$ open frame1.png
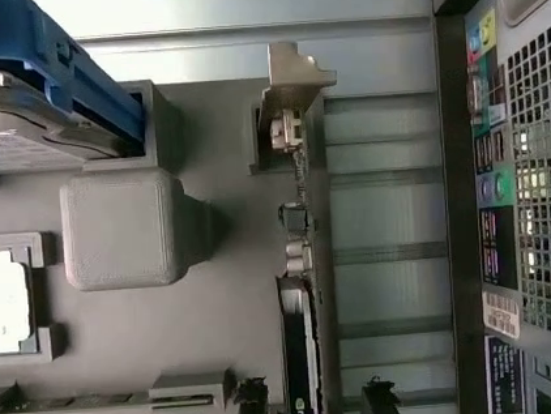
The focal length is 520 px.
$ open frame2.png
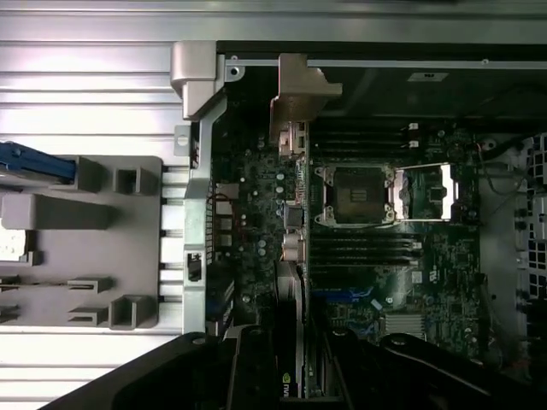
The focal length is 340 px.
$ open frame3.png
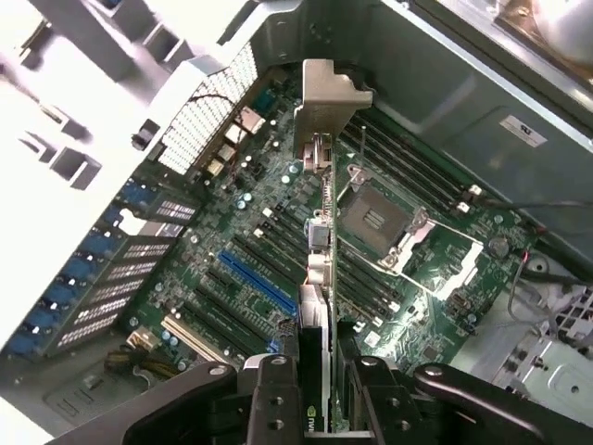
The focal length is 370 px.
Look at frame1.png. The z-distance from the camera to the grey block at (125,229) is 12.5 cm.
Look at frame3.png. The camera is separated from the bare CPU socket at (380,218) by 35.7 cm.
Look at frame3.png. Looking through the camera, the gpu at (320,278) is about 15.6 cm away.
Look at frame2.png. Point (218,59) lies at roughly 24.9 cm from the camera.
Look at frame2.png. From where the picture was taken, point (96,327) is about 37.7 cm away.
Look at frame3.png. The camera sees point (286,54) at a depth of 29.7 cm.
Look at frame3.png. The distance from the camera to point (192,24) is 38.8 cm.
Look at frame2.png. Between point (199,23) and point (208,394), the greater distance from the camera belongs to point (199,23).
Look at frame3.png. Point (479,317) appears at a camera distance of 35.2 cm.
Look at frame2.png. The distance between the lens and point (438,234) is 38.9 cm.
